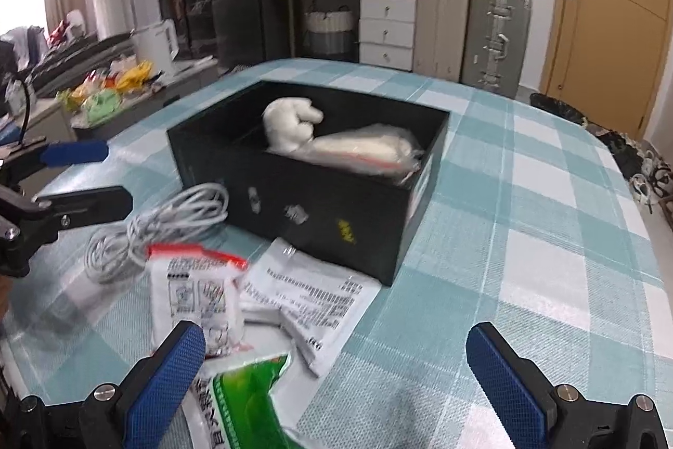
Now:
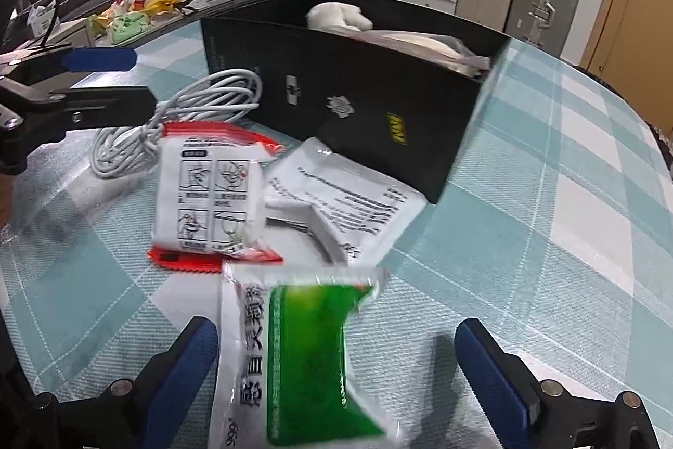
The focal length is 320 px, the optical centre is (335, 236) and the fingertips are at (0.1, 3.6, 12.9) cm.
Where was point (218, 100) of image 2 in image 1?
[192, 217]
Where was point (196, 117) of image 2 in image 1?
[174, 233]
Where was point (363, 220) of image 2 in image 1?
[325, 315]
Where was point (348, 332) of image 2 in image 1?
[320, 408]
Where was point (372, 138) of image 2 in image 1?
[327, 239]
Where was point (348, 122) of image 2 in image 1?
[305, 225]
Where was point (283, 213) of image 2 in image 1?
[258, 315]
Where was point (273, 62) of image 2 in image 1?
[235, 176]
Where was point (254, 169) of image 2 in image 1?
[229, 286]
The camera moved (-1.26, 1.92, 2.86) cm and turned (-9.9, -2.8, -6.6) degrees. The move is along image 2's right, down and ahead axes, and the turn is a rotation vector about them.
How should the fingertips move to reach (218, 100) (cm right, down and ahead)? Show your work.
In image 1: (192, 217)
Lens distortion: too large to triangulate
Depth ≈ 15.7 cm
Right of the camera ≈ -6.4 cm
Down from the camera ≈ -7.5 cm
Offset = (right, down, depth) − fingertips = (-6.4, -7.5, 15.7) − (0.1, 3.6, 12.9) = (-6.5, -11.1, 2.8) cm
Is that point where the fingertips would close? no
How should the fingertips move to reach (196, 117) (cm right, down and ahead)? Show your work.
In image 1: (174, 233)
Lens distortion: too large to triangulate
Depth ≈ 16.8 cm
Right of the camera ≈ -8.3 cm
Down from the camera ≈ -7.1 cm
Offset = (right, down, depth) − fingertips = (-8.3, -7.1, 16.8) − (0.1, 3.6, 12.9) = (-8.4, -10.7, 3.9) cm
Is that point where the fingertips would close? no
